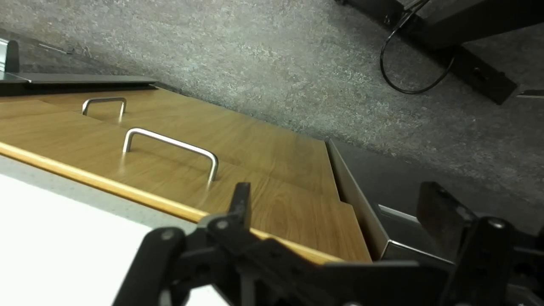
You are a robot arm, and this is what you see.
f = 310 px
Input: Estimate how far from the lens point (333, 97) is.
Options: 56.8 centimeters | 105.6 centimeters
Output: 105.6 centimeters
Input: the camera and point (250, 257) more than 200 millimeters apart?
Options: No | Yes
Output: No
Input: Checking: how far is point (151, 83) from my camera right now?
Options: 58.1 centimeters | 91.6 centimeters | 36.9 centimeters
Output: 91.6 centimeters
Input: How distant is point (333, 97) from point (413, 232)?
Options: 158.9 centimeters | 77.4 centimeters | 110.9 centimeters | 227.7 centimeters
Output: 77.4 centimeters
